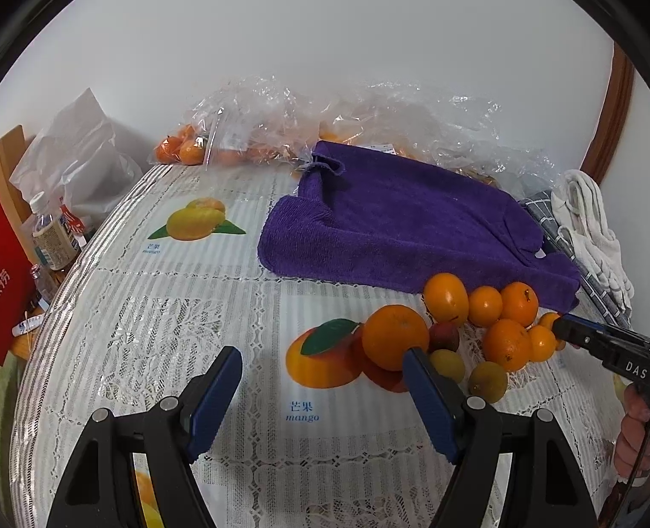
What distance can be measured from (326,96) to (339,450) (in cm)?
44.5

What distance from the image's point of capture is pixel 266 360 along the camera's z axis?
137mm

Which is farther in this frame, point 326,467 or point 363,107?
point 363,107

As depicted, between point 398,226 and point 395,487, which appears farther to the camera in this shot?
point 398,226

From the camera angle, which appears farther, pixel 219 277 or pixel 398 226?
pixel 398 226

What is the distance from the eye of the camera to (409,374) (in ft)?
0.304

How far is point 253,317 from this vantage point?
6.20 inches

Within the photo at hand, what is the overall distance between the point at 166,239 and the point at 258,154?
6.24 inches

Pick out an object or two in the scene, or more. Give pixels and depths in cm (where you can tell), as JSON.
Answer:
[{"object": "water bottle", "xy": [55, 233]}, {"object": "purple towel", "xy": [413, 225], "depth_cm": 25.9}]

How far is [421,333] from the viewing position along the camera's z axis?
0.138m

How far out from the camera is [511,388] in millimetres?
141

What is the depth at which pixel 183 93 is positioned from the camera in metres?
0.335

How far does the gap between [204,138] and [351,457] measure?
35.4 centimetres

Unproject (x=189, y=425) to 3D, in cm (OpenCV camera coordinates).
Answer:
(-4.0, 4.6, 5.8)

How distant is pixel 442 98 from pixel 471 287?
0.321m

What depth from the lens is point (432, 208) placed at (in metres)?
0.300

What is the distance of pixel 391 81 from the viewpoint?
349 millimetres

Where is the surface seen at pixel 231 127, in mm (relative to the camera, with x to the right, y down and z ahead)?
(-115, -171, 280)
